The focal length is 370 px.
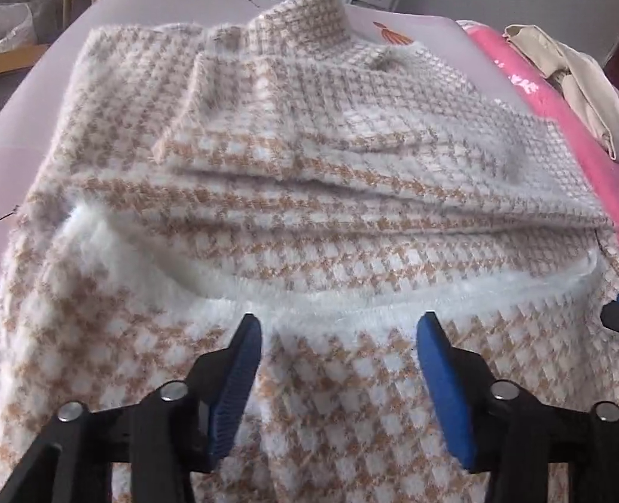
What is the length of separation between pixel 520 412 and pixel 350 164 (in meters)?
0.15

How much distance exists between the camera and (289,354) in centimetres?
13.8

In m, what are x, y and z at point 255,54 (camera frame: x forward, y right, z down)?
(0.275, -0.048, -0.164)

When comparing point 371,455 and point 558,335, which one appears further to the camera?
point 558,335

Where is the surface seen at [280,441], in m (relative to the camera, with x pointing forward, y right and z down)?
(0.116, -0.011, 0.066)

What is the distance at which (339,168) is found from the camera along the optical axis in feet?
0.60

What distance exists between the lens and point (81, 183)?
0.14 meters

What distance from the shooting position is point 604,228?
0.861 ft

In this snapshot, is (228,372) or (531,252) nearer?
(228,372)

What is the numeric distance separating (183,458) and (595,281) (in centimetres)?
31.0

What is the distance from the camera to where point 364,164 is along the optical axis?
190mm

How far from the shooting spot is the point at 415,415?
0.13 m

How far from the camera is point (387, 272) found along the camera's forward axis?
0.593ft

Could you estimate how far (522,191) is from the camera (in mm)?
223

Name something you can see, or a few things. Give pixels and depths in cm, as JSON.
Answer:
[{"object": "fuzzy tan-and-white houndstooth sweater", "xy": [338, 209], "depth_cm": 18.5}]

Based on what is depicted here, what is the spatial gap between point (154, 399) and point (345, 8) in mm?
603

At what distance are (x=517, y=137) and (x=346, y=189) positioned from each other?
0.24 meters

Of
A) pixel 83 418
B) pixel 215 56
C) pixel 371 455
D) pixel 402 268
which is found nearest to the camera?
pixel 83 418
